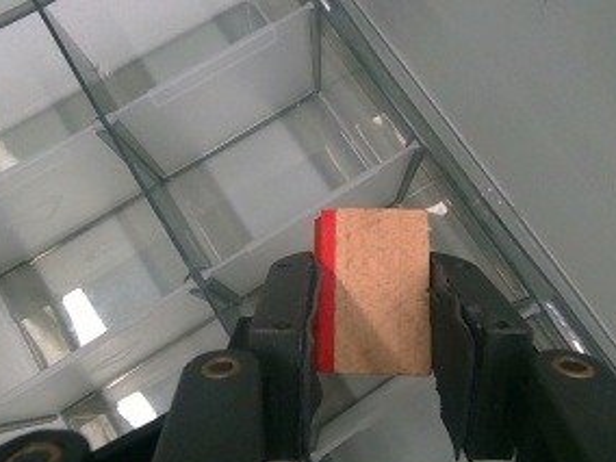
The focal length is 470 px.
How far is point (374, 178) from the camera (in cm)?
11.9
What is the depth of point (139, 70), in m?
0.167
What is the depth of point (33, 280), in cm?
15.1
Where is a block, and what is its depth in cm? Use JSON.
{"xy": [382, 291], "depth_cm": 8.5}
